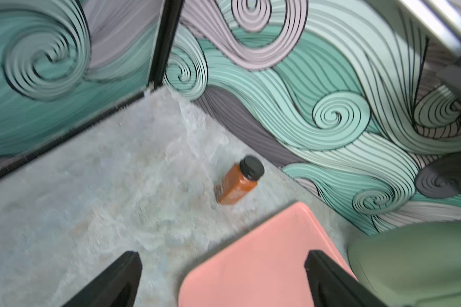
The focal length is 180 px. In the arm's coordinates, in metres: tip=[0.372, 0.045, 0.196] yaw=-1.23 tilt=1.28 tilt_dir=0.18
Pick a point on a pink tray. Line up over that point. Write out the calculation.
Pink tray: at (251, 279)
Where the gripper would land: (153, 301)
Gap right in the image: about 0.146 m
Gap up in the image: about 0.035 m
Image right, in the arm's axes = (cos(yaw), sin(yaw)) = (cos(-1.23), sin(-1.23)) = (0.334, -0.942)
Image up, in the arm's axes = (-sin(yaw), cos(yaw)) = (0.942, 0.334)
Move = gap right * image right + gap up * image up = 0.146 * (0.334, -0.942) + 0.035 * (0.942, 0.334) = (0.082, -0.126) m
Target = tip + move = (0.372, 0.045) + (0.082, -0.126) = (0.454, -0.081) m
Distance to move = sqrt(0.082^2 + (-0.126)^2) = 0.150 m
Lined up already (within 0.02 m)? 0.150 >= 0.02, so no
